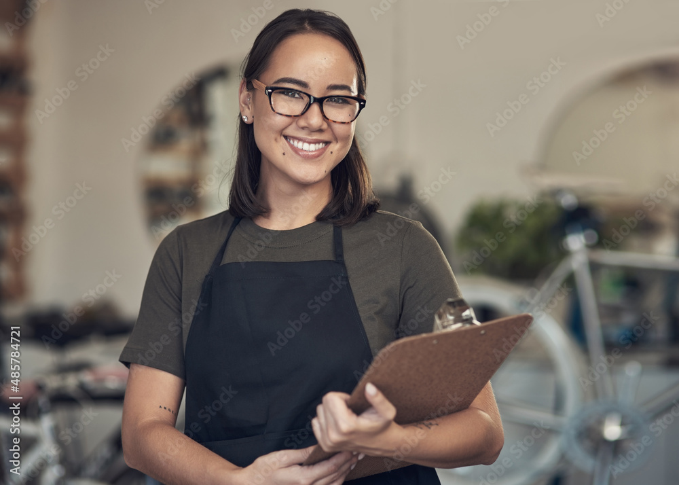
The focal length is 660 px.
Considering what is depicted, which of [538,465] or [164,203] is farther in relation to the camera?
[164,203]

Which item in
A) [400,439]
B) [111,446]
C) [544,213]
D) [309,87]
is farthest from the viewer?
[544,213]

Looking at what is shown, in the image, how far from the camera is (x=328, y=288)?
3.78 feet

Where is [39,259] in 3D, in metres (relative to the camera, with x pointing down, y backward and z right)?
(0.10, -3.94, -1.79)

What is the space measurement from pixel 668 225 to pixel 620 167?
15.8 inches

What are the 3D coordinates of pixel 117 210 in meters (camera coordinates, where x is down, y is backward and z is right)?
(-0.19, -4.02, -1.35)

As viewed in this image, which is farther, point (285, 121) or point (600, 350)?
point (600, 350)

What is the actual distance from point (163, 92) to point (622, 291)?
284 cm

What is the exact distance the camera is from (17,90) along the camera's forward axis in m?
3.64

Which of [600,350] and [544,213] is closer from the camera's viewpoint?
[600,350]

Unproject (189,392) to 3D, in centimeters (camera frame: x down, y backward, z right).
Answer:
(27, -118, -27)

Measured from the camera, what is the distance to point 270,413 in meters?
1.12

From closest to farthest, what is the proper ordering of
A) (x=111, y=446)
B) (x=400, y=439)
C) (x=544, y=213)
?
(x=400, y=439)
(x=111, y=446)
(x=544, y=213)

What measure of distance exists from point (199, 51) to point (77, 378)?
243 centimetres

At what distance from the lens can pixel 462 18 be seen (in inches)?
151

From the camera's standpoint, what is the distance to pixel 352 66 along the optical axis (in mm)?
1152

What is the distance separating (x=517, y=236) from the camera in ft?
11.3

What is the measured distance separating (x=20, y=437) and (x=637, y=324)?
283 cm

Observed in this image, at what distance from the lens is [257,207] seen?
1261 mm

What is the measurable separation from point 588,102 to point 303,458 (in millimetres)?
3274

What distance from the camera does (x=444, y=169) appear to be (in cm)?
386

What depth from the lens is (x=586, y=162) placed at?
3662mm

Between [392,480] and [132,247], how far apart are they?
127 inches
